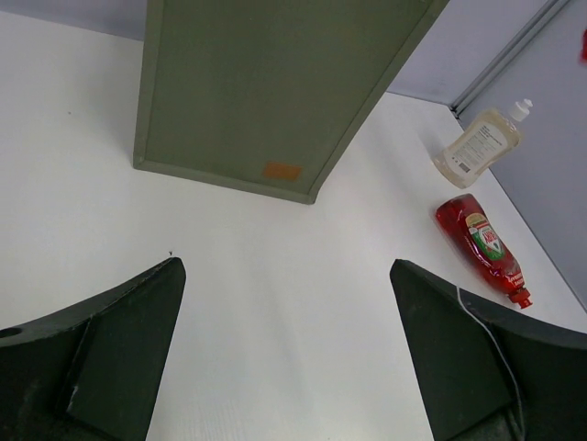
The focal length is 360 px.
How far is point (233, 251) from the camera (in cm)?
42.6
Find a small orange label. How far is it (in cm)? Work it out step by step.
Location: (282, 171)
Opposite edges: (264, 169), (299, 173)
Apparent size = sqrt((299 - 264)**2 + (173 - 169)**2) = 35 px
True size ~ 4.8 cm
Depth = focal length * true size / apparent size = 360 * 4.8 / 35 = 49.4 cm
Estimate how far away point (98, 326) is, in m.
0.084
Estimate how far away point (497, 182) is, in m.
0.817
